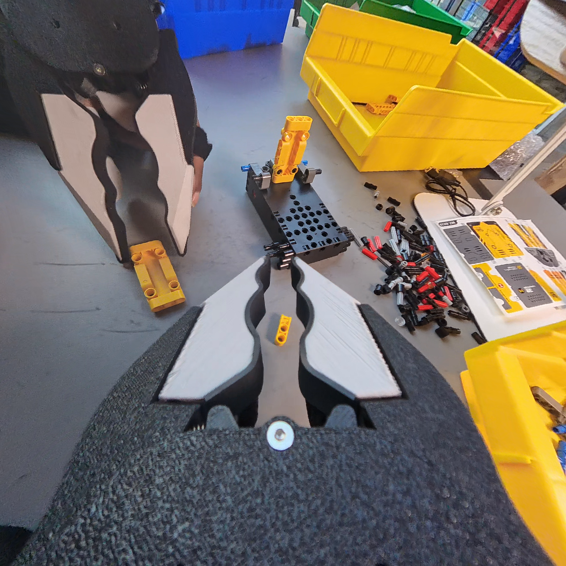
Distance between the panel at (159, 281) and the blue bin at (226, 24) please
Answer: 17.9 inches.
Distance between the black perforated block at (301, 226) and the small yellow beam at (282, 330) please
Answer: 3.6 inches.
Distance between the instruction sheet at (505, 260) and pixel (161, 54) please
Answer: 14.4 inches.
Distance between pixel (29, 75) and pixel (385, 200) please
Answer: 12.5 inches.
Distance between pixel (89, 497) and pixel (174, 430) please
Answer: 0.7 inches.
